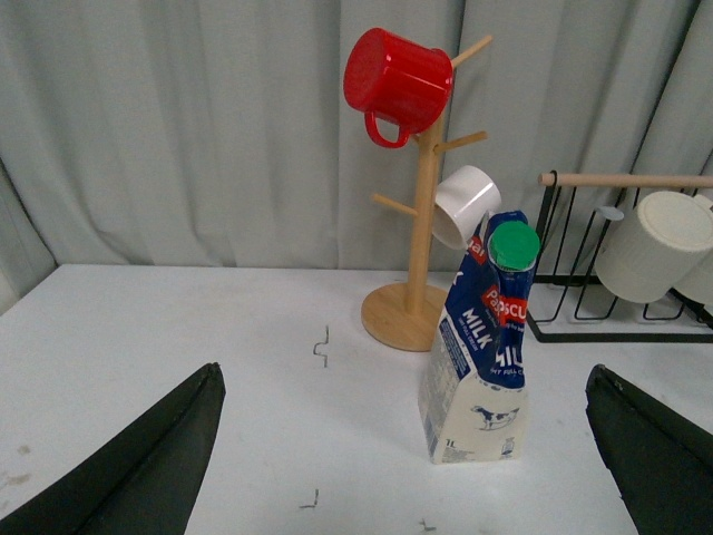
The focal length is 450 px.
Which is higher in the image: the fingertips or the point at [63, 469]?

The fingertips.

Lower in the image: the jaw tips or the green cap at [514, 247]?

The jaw tips.

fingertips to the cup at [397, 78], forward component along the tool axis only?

31.1 centimeters forward.

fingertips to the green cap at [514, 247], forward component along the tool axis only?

17.4 centimeters forward.

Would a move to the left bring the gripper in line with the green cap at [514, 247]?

no

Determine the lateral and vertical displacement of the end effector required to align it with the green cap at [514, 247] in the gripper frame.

9.1 centimeters right, 5.6 centimeters down.

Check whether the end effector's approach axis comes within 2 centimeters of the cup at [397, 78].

no

